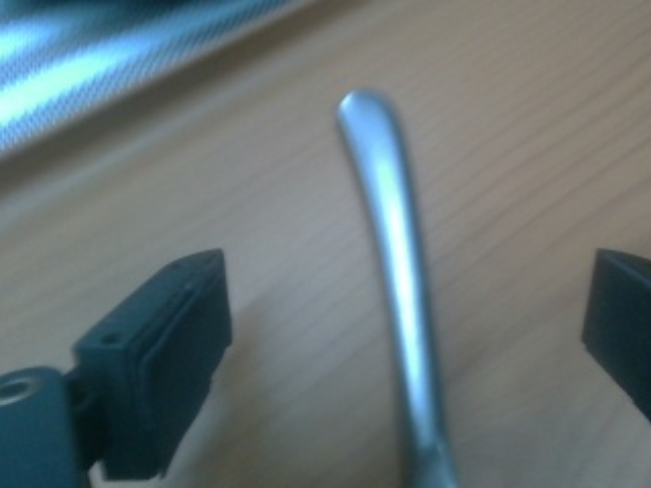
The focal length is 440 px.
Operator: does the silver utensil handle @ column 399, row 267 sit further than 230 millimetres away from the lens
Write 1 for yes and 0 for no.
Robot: 0
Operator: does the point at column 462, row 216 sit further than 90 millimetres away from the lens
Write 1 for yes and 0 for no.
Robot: 1
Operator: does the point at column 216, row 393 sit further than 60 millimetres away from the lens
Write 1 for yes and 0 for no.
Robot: 1
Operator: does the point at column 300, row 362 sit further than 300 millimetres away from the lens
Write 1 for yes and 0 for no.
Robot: 0
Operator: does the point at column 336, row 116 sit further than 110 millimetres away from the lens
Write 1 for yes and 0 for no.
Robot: 1
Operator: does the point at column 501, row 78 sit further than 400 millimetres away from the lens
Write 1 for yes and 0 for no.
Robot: 0
